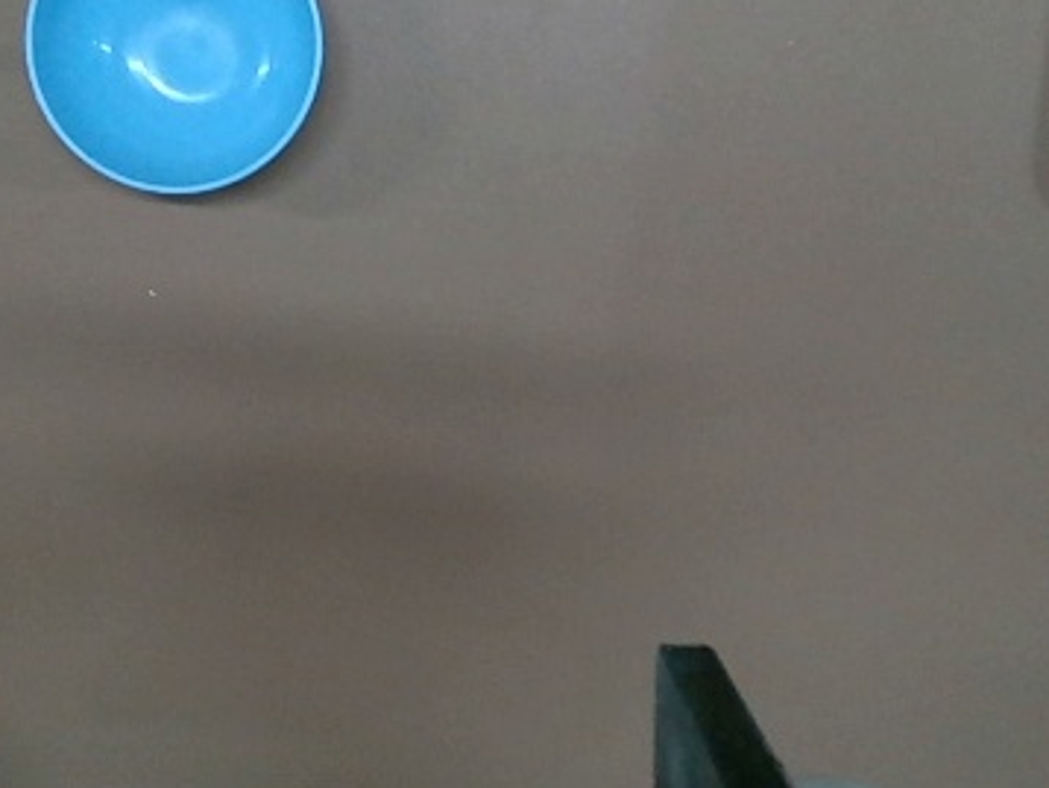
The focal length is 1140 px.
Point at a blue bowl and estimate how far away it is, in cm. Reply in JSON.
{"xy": [174, 42], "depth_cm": 54.9}
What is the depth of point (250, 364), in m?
0.580
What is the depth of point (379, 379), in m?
0.581
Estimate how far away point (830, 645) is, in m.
0.600
